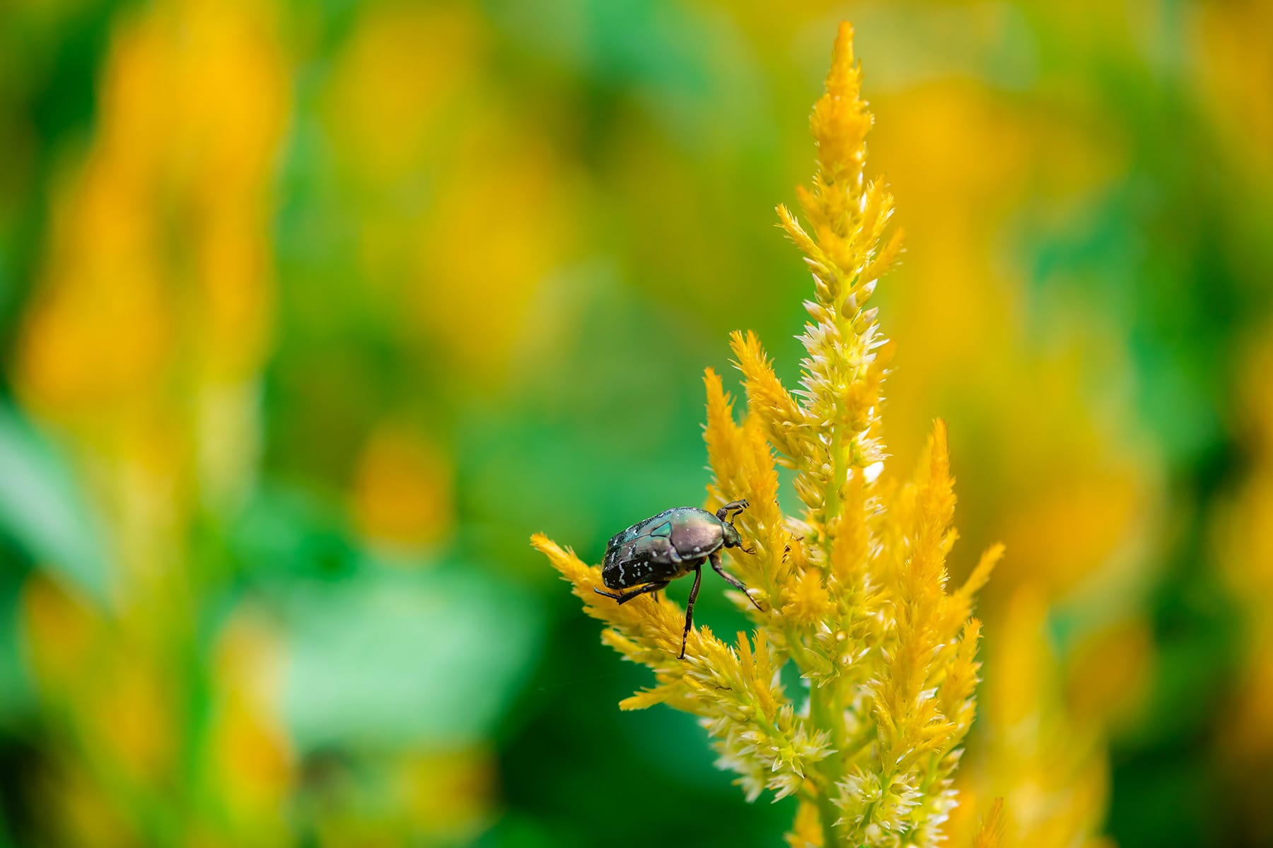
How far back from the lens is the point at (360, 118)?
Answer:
0.503 m.
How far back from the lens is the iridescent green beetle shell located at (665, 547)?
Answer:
0.208 m.
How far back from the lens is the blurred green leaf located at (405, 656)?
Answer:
0.397 m.
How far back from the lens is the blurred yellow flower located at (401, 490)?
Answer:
0.355 m.
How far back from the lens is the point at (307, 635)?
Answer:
0.401 m.
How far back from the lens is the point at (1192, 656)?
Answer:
0.370 m.
